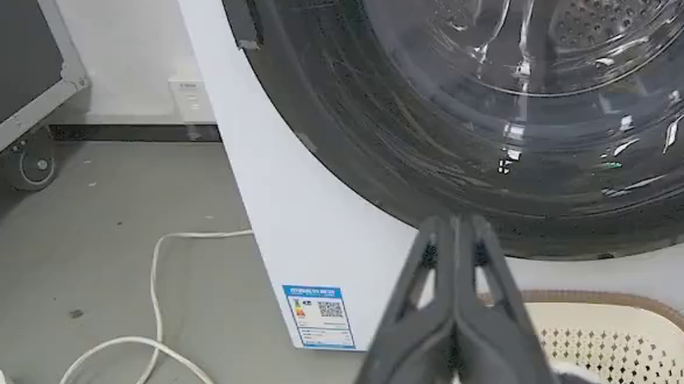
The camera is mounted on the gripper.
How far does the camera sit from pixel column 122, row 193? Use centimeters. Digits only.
118.7
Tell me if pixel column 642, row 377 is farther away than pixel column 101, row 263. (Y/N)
N.
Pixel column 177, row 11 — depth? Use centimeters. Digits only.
113.1
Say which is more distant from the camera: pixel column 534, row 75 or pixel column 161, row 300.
pixel column 161, row 300
